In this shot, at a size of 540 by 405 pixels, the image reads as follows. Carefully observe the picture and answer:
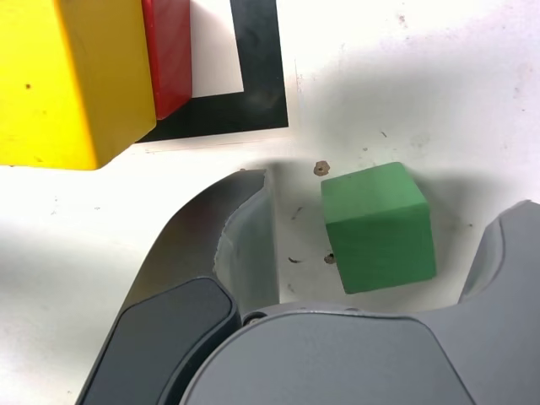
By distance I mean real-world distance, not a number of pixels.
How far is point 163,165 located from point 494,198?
16.7 centimetres

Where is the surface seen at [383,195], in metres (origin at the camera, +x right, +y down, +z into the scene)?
(0.048, -0.003, 0.136)

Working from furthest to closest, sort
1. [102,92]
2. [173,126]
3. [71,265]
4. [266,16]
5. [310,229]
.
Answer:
1. [71,265]
2. [310,229]
3. [173,126]
4. [266,16]
5. [102,92]

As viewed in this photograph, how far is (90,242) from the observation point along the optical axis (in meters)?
0.197

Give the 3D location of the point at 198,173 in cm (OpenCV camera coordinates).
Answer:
(-3.5, -1.5, 16.9)

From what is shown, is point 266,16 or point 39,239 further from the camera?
point 39,239

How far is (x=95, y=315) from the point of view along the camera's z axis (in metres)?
0.229

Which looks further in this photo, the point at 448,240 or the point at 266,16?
the point at 448,240

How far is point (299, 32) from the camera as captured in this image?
13.4 cm

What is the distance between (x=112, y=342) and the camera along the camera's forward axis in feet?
0.213

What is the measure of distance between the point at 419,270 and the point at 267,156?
8.5 centimetres

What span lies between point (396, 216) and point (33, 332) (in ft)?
0.889

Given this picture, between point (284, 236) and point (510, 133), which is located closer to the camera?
point (510, 133)

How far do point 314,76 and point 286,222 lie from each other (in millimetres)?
76

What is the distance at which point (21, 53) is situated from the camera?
0.227 ft

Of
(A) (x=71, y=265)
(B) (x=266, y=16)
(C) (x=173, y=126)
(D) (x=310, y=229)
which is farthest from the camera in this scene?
(A) (x=71, y=265)

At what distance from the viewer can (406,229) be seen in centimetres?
12.9

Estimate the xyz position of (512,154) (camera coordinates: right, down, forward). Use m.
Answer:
(0.113, -0.022, 0.150)

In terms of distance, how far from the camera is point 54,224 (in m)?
0.192

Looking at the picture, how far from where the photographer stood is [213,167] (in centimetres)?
16.6

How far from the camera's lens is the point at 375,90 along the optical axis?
5.60 inches

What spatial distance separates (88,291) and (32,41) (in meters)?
0.190
